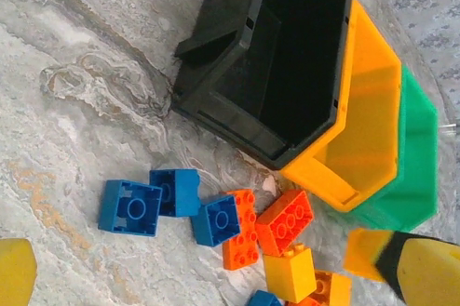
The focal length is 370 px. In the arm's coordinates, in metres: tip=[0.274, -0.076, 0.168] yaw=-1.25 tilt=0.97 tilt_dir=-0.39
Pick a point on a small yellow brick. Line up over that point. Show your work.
Small yellow brick: at (290, 271)
Where the gripper would land: (26, 229)
Error right in the image ~ 0.209 m
Error up in the image ~ -0.041 m
Image right, in the arm's axes = (cos(yaw), sin(yaw)) = (cos(-1.25), sin(-1.25)) = (0.315, -0.949)
Image up, in the arm's axes = (-sin(yaw), cos(yaw)) = (0.949, 0.315)
Move = error right * image right + error up * image up = 0.209 * (0.315, -0.949) + (-0.041) * (0.949, 0.315) = (0.027, -0.211) m
Target = tip + move = (0.274, -0.076) + (0.027, -0.211) = (0.301, -0.287) m
Distance to move = sqrt(0.027**2 + (-0.211)**2) = 0.213 m
Lined up to begin with (within 0.02 m)? 0.213 >= 0.02, so no
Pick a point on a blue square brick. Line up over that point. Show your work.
Blue square brick: at (130, 205)
Where the gripper would land: (26, 229)
Error right in the image ~ 0.057 m
Error up in the image ~ 0.014 m
Image right, in the arm's axes = (cos(yaw), sin(yaw)) = (cos(-1.25), sin(-1.25)) = (0.315, -0.949)
Image up, in the arm's axes = (-sin(yaw), cos(yaw)) = (0.949, 0.315)
Move = error right * image right + error up * image up = 0.057 * (0.315, -0.949) + 0.014 * (0.949, 0.315) = (0.031, -0.050) m
Target = tip + move = (0.274, -0.076) + (0.031, -0.050) = (0.305, -0.126) m
Distance to move = sqrt(0.031**2 + (-0.050)**2) = 0.059 m
Lined up to begin with (within 0.02 m)? 0.059 >= 0.02, so no
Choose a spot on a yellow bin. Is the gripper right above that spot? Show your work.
Yellow bin: at (350, 163)
Where the gripper would land: (26, 229)
Error right in the image ~ 0.314 m
Error up in the image ~ 0.059 m
Image right, in the arm's axes = (cos(yaw), sin(yaw)) = (cos(-1.25), sin(-1.25)) = (0.315, -0.949)
Image up, in the arm's axes = (-sin(yaw), cos(yaw)) = (0.949, 0.315)
Move = error right * image right + error up * image up = 0.314 * (0.315, -0.949) + 0.059 * (0.949, 0.315) = (0.155, -0.279) m
Target = tip + move = (0.274, -0.076) + (0.155, -0.279) = (0.429, -0.355) m
Distance to move = sqrt(0.155**2 + (-0.279)**2) = 0.319 m
Lined up (within 0.02 m)? 0.319 >= 0.02, so no
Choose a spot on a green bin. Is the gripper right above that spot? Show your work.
Green bin: at (406, 201)
Where the gripper would land: (26, 229)
Error right in the image ~ 0.429 m
Error up in the image ~ 0.019 m
Image right, in the arm's axes = (cos(yaw), sin(yaw)) = (cos(-1.25), sin(-1.25)) = (0.315, -0.949)
Image up, in the arm's axes = (-sin(yaw), cos(yaw)) = (0.949, 0.315)
Move = error right * image right + error up * image up = 0.429 * (0.315, -0.949) + 0.019 * (0.949, 0.315) = (0.153, -0.401) m
Target = tip + move = (0.274, -0.076) + (0.153, -0.401) = (0.427, -0.477) m
Distance to move = sqrt(0.153**2 + (-0.401)**2) = 0.429 m
Lined up (within 0.02 m)? 0.429 >= 0.02, so no
